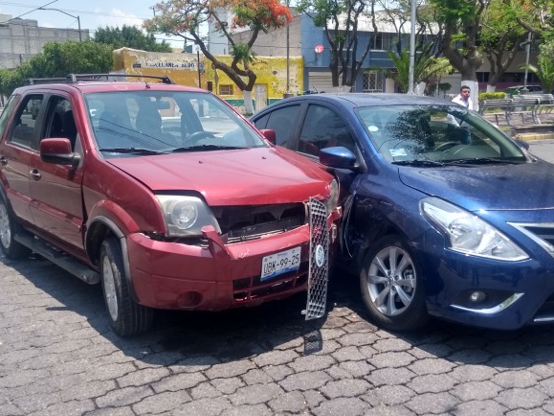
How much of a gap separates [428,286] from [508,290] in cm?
49

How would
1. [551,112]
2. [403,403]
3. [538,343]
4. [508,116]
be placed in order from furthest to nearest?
[551,112] > [508,116] > [538,343] > [403,403]

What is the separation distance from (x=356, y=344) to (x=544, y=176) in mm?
1872

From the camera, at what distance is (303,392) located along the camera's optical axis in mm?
3734

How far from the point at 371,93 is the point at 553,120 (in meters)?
21.4

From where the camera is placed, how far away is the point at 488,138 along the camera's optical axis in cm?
562

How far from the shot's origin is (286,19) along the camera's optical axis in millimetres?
33904

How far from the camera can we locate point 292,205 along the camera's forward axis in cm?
446

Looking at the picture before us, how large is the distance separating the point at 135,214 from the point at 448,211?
6.54 ft

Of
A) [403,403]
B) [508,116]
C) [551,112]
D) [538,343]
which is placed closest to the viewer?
[403,403]

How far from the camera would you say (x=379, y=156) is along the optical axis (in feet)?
16.4

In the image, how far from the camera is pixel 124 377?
3961 millimetres

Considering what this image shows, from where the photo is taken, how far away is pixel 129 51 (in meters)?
39.4

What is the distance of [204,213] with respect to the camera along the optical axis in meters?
4.08

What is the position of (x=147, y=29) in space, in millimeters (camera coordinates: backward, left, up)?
(-33202, 6424, 8862)

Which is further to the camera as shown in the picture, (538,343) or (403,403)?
(538,343)

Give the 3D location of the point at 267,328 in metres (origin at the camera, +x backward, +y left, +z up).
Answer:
(-4.69, 0.07, -0.85)

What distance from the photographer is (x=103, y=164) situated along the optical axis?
15.1ft

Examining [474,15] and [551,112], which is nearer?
[474,15]

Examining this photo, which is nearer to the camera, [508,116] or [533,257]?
[533,257]

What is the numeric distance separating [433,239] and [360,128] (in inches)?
55.7

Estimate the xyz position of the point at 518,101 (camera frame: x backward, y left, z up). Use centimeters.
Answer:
(-2219, -801, 354)

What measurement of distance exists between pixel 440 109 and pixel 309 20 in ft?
133
